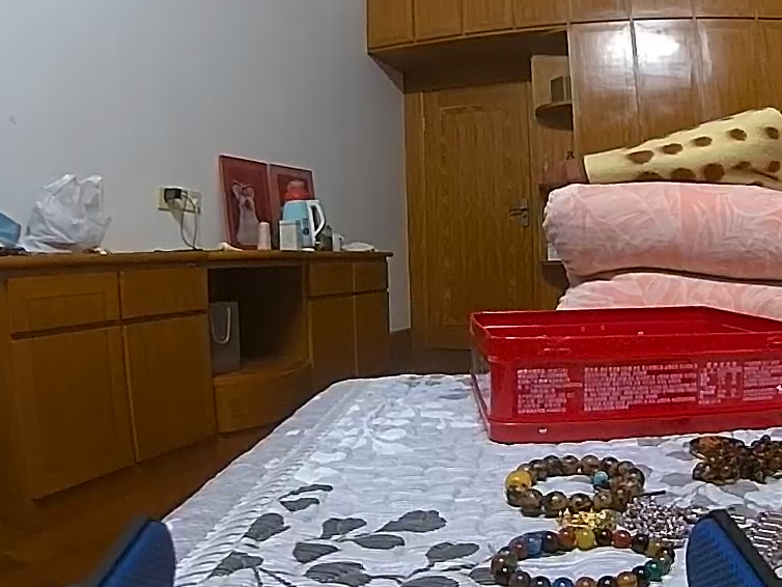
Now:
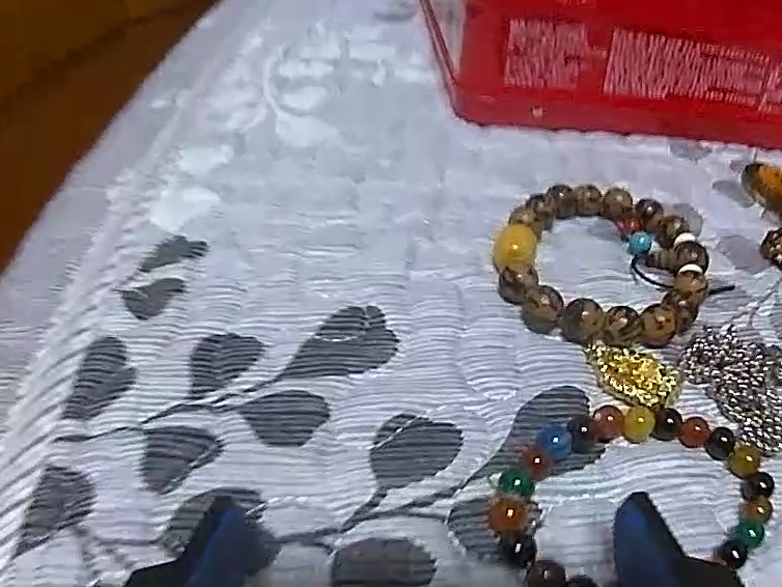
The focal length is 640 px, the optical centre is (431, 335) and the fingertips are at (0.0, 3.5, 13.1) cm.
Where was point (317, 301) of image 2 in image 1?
[398, 508]
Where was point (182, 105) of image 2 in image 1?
[307, 434]
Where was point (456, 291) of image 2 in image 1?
[482, 504]
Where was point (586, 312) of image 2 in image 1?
[555, 497]
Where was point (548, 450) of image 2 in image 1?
[527, 548]
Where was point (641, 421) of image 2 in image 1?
[585, 536]
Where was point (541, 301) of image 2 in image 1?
[528, 495]
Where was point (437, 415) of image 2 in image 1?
[464, 542]
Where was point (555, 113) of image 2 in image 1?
[555, 430]
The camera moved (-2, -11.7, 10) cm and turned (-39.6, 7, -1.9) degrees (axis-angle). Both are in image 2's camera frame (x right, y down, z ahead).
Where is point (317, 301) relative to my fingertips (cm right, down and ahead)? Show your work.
In image 1: (398, 508)
Lens distortion: small
Corrected for the turn = (398, 508) rotated by (39.6, -7, 1.9) degrees = (313, 39)
Parallax in y = 39 − 301 = -262 px
Pixels from centre = 39 − 335 = -296 px
Depth = (focal length × move down − pixels from centre × move ahead) ÷ parallax = (640 × (-11.7) − (-296) × 10) ÷ (-262) = (-7488 − (-2960)) ÷ (-262) = -4528 ÷ (-262) = 17.3 cm
Right of the camera = (x − centre x) × depth ÷ focal length = (317 − 431) × 17.3 ÷ 640 = -3.1 cm
Down from the camera = (y − centre y) × depth ÷ focal length = (301 − 335) × 17.3 ÷ 640 = -0.9 cm
From the fingertips = (right, down, depth) − fingertips = (-3.1, -0.9, 17.3) − (0.0, 3.5, 13.1) = (-3.1, -4.4, 4.2) cm
Would closing now pinch that exact spot? no
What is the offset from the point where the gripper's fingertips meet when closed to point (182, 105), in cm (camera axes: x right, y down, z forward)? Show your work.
In image 1: (307, 434)
Lens distortion: too large to triangulate
Depth ≈ 26.3 cm
Right of the camera ≈ -11.4 cm
Down from the camera ≈ -10.5 cm
From the fingertips = (right, down, depth) − fingertips = (-11.4, -10.5, 26.3) − (0.0, 3.5, 13.1) = (-11.4, -14.0, 13.2) cm
Would closing now pinch that exact spot? no
